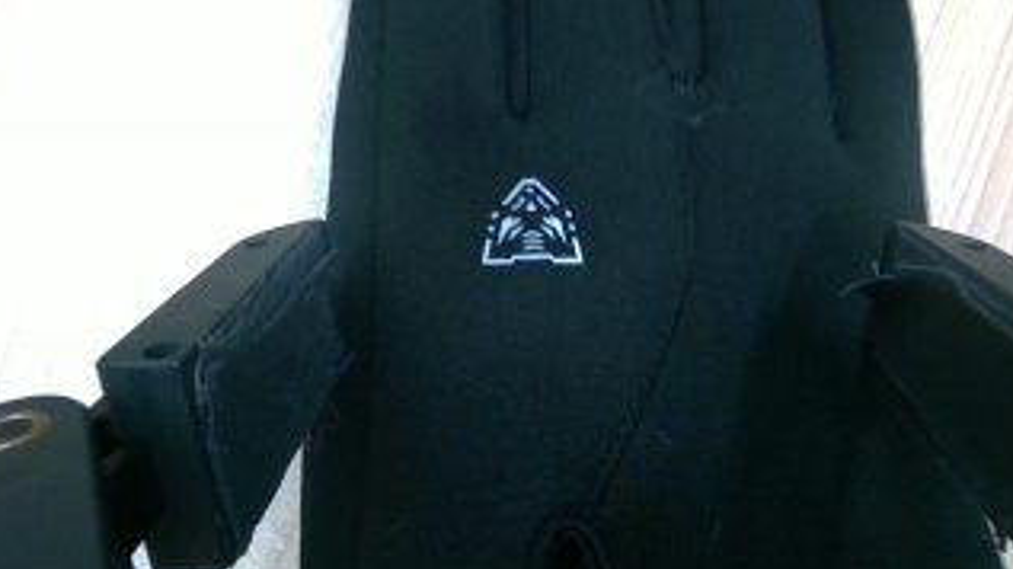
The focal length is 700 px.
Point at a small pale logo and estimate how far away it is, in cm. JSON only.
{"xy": [528, 231], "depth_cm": 11.6}
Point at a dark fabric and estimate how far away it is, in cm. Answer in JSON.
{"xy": [627, 91], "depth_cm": 12.9}
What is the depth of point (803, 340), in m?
0.115
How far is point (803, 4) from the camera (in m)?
0.141
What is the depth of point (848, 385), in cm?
11.2
